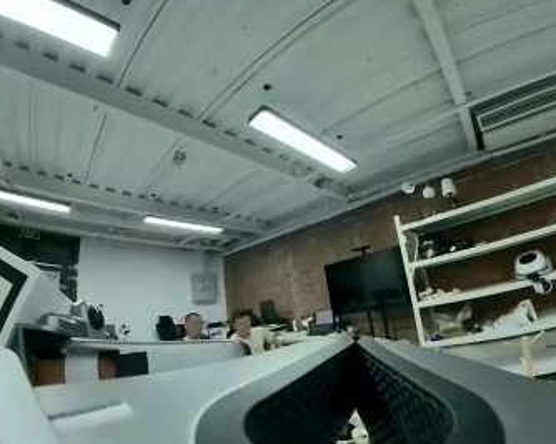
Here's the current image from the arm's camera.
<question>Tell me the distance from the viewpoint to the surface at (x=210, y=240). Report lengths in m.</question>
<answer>5.66 metres.</answer>
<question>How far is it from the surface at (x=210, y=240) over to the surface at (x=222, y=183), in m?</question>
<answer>2.51 metres.</answer>
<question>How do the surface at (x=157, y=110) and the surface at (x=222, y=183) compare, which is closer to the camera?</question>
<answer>The surface at (x=157, y=110).</answer>
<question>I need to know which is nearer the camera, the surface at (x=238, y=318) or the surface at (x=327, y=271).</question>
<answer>The surface at (x=238, y=318).</answer>
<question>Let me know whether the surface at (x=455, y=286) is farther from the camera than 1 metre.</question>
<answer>Yes.</answer>
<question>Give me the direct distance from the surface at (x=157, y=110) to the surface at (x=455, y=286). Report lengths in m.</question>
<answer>3.49 metres.</answer>
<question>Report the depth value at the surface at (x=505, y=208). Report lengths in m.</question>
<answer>2.01 metres.</answer>
